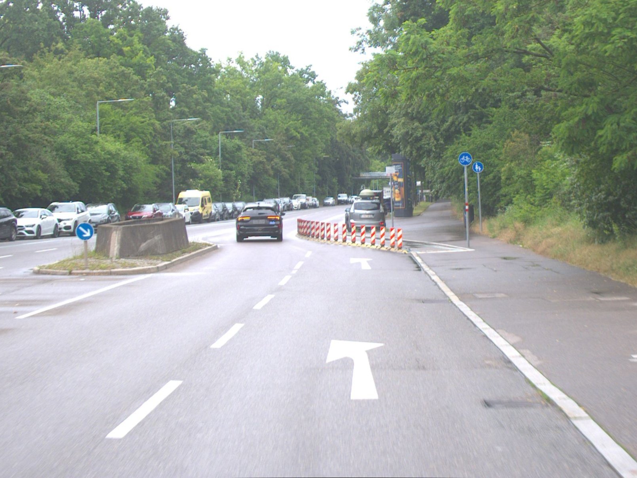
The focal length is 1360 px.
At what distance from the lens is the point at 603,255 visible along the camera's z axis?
3014 centimetres

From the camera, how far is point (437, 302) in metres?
23.4

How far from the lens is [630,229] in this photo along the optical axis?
3066 cm

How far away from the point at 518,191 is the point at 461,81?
18.4 m

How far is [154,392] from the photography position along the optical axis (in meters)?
11.6

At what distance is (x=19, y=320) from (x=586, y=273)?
13540 millimetres

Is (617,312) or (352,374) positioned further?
(617,312)

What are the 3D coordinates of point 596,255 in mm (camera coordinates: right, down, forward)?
(6270, 375, 30699)

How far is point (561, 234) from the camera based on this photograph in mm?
36796

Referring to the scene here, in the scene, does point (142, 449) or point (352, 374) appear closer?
point (142, 449)

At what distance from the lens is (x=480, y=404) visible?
1082cm

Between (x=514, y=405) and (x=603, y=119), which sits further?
(x=603, y=119)

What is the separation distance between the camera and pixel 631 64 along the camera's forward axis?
86.7 feet

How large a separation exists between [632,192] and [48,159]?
175 feet

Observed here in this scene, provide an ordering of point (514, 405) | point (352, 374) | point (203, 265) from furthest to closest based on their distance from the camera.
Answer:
point (203, 265) → point (352, 374) → point (514, 405)

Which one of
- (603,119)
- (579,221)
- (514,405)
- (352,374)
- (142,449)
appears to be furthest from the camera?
(579,221)

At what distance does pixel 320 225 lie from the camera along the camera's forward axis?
177 ft

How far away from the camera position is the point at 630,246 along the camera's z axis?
30119mm

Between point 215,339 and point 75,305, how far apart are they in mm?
6051

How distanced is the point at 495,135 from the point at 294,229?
30.0 feet

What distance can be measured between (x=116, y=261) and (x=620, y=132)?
13051mm

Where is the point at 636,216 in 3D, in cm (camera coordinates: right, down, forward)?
(793, -57, 3391)

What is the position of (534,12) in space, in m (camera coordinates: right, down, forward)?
(4.20, -4.36, 26.41)
